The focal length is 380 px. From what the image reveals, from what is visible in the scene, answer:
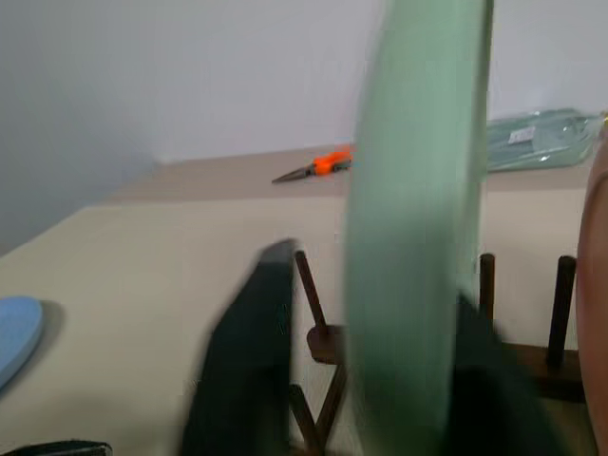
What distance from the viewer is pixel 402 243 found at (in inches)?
2.41

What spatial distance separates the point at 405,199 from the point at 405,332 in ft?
0.072

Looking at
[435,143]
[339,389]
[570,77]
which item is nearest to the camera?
[435,143]

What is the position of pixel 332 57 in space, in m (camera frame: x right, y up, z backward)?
(0.054, 0.273, -0.599)

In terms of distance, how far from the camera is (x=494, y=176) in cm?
42.6

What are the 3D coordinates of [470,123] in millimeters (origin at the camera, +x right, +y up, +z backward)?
(28, 17, -60)

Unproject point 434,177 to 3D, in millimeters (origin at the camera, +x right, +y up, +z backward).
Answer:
(22, 8, -60)

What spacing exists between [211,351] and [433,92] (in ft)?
0.189

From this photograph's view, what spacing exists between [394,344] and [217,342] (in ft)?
0.102

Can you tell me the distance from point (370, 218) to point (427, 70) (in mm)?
26

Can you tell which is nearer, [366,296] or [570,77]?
[366,296]

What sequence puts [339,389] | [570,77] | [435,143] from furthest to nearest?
[570,77] → [339,389] → [435,143]

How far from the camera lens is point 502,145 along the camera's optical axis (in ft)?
1.534

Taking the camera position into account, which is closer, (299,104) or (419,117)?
(419,117)

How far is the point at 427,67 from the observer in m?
0.060

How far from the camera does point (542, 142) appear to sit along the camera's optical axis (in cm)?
44.7

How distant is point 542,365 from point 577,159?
1.022 feet

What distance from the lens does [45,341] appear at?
376 mm

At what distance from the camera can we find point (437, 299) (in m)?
0.060

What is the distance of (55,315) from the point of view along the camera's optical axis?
1.356 feet

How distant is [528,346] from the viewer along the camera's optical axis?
223mm

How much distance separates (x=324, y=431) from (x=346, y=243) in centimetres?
17.9

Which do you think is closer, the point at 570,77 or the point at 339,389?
the point at 339,389
